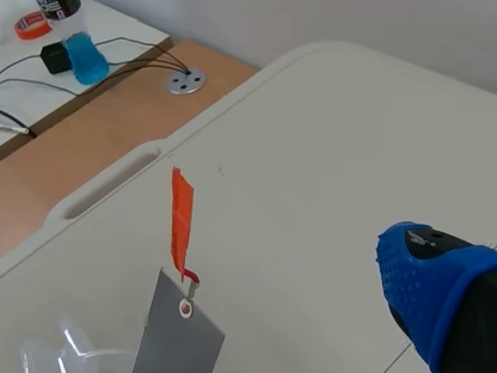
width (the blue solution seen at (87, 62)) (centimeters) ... 5.7
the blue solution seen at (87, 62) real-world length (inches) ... 3.6
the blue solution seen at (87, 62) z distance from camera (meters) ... 0.885
